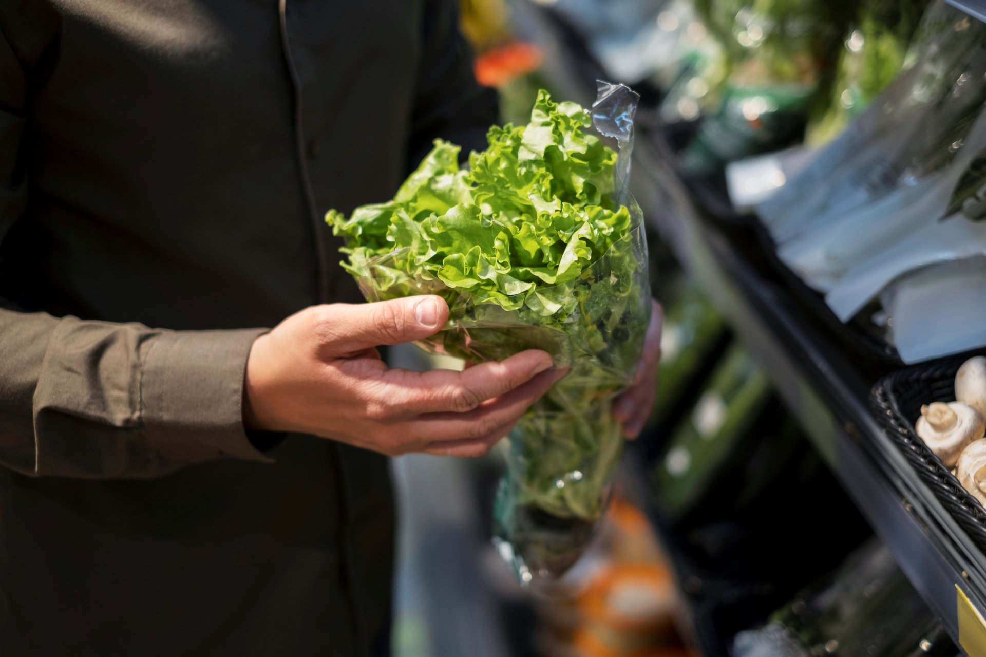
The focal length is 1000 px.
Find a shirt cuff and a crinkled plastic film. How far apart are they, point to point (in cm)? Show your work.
Shirt cuff: at (198, 395), depth: about 62.9 cm
Crinkled plastic film: at (575, 342), depth: about 58.8 cm
Gap across the image: about 23.6 cm
Depth gap = 62.9 - 58.8 = 4.1 cm
Total distance = sqrt(gap across the image^2 + depth gap^2) = sqrt(23.6^2 + 4.1^2) = 24.0 cm
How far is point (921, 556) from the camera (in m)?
0.585
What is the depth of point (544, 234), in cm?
55.7
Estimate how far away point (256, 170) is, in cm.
71.6
